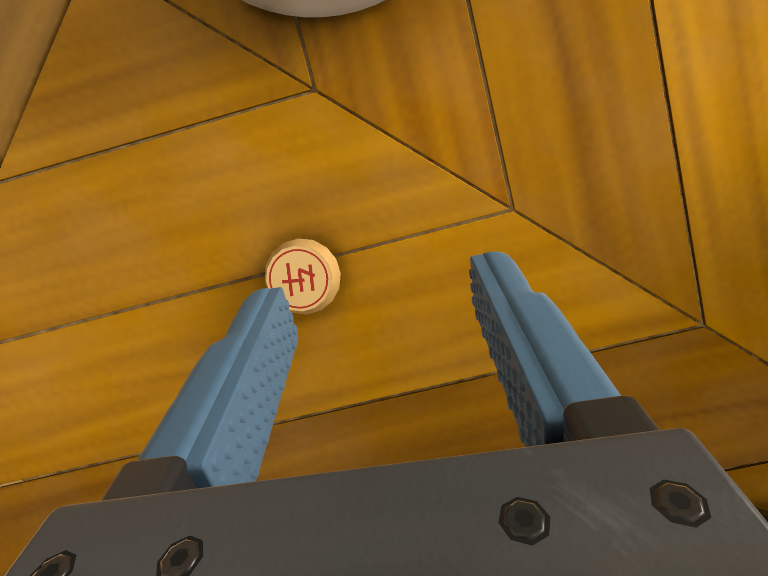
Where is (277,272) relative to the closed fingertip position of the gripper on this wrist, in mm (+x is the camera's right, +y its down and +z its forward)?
(-44, -9, 59)

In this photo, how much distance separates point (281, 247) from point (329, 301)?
31 mm

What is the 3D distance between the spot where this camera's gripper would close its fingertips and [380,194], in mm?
79

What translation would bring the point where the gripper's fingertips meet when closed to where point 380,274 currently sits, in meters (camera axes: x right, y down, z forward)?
(0.000, -0.009, 0.071)

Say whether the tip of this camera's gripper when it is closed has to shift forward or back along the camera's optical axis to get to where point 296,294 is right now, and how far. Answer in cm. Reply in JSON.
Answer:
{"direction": "forward", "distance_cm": 6.0}

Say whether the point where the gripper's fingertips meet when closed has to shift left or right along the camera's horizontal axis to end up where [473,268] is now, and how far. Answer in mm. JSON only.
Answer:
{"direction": "right", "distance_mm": 24}

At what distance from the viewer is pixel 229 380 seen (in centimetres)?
8.4

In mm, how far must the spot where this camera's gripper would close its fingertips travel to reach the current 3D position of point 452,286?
77

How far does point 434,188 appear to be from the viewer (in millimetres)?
186

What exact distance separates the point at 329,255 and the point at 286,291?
0.02 m

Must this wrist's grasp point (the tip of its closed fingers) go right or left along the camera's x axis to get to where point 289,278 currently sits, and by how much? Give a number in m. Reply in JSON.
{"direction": "left", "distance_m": 0.039}

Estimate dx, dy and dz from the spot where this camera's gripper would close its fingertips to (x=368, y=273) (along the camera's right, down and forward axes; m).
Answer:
(-0.006, -0.009, 0.071)

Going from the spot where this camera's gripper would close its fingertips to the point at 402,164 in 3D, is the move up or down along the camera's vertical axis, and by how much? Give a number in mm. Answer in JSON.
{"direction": "up", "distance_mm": 56}

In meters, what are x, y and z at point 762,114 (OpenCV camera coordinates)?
(0.155, -0.071, 0.176)

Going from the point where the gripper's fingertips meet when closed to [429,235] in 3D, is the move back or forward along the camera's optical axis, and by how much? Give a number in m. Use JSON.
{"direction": "forward", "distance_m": 0.068}

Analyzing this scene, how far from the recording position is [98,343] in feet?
0.67

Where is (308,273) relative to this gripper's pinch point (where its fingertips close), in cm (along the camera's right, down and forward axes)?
(-3.0, -0.9, 5.8)

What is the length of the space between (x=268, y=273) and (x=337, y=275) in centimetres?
2.9

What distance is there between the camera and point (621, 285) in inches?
7.41

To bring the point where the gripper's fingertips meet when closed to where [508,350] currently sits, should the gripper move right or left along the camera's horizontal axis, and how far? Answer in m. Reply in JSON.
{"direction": "right", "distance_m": 0.024}
